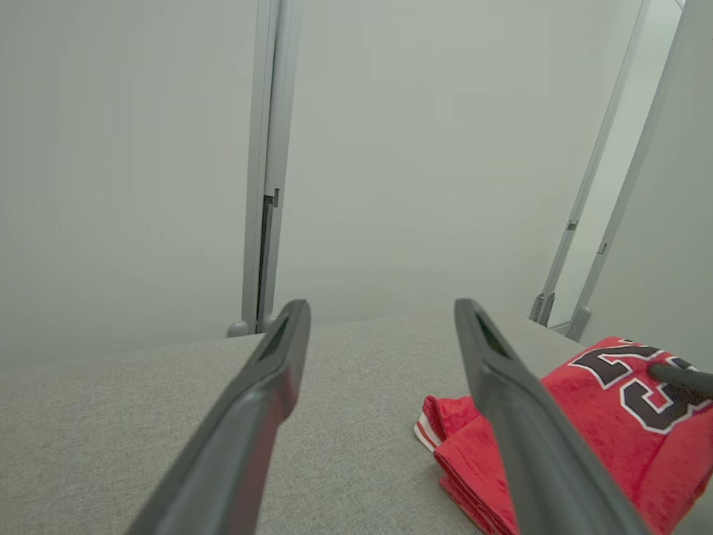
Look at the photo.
Q: Tell me the distance from the camera to the point at (684,250). Report lengths in centimeters. Round it. Don't use digits.
A: eighty-five centimetres
Q: What is the distance between the camera and the garment at (605,431)? Report lengths in centimeters. Round it. Don't use digits.
A: twenty-five centimetres
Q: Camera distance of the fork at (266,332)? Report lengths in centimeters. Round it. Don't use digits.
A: not in this picture
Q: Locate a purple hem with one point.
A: not in frame
